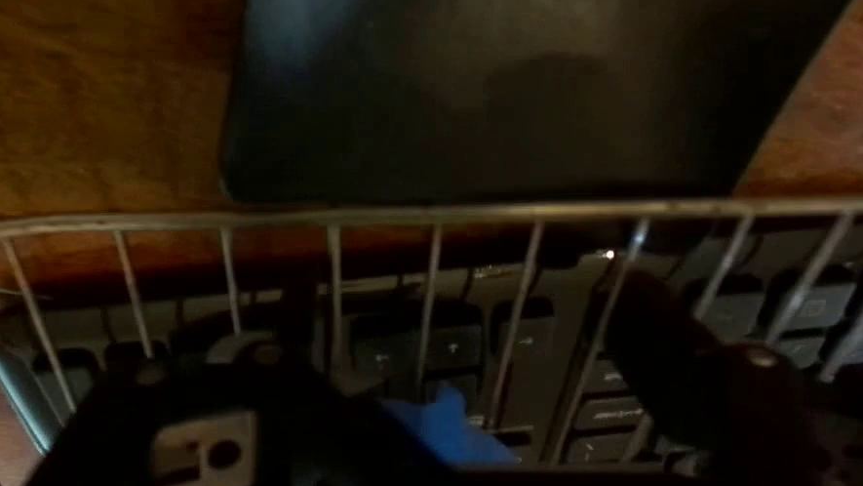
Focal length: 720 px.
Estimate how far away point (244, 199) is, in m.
0.122
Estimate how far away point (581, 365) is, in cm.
20.4
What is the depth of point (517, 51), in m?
0.113
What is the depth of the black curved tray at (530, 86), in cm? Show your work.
Real size: about 9.3 cm
Edge pixels: (243, 39), (825, 39)
Size in the image = 825 - 243 = 582 px
Distance = focal length * real size / size in the image = 720 * 9.3 / 582 = 11.5 cm
